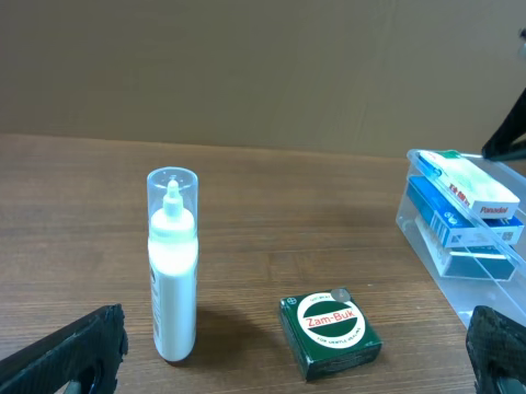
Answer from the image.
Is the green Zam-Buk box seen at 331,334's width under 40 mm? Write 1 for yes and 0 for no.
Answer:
0
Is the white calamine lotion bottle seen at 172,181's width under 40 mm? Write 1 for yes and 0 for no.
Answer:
1
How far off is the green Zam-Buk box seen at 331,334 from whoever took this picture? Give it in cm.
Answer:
27.4
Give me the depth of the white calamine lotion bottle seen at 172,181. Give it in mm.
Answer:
207
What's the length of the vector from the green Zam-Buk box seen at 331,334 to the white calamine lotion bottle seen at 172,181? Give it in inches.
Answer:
6.5
